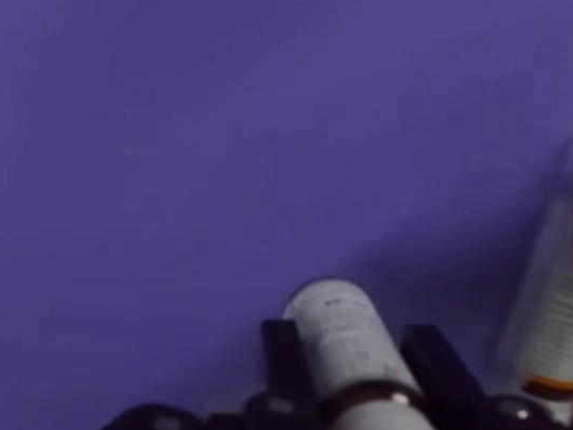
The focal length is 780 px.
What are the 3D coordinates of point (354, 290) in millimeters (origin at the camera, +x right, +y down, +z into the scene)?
(17, 19, 194)

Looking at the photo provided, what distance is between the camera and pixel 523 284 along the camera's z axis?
253 millimetres

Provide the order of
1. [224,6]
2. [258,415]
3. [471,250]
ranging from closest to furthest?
[258,415] → [224,6] → [471,250]

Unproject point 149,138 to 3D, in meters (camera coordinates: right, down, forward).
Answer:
(-0.041, -0.023, 0.234)

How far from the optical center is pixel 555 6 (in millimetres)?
226

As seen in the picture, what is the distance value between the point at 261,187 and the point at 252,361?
0.200 feet

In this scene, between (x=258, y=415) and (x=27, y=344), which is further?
(x=27, y=344)

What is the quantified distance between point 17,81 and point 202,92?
5.4cm

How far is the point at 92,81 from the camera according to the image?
228 millimetres

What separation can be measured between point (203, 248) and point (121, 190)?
1.23 inches

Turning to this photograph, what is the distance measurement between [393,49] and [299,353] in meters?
0.11

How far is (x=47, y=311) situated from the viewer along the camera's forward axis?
25.2 centimetres

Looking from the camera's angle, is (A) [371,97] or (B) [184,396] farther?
(B) [184,396]

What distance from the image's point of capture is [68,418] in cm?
26.5

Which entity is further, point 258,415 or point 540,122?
point 540,122

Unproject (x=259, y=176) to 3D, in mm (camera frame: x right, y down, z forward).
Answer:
(-8, -11, 239)

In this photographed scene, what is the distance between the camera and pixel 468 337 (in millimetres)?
259

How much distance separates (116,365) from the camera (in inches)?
10.20

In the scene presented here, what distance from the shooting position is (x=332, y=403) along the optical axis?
14.5 cm

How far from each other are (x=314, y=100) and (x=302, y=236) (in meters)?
0.04

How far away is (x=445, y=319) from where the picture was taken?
25.7 centimetres

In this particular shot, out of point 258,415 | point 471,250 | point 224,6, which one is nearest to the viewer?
point 258,415
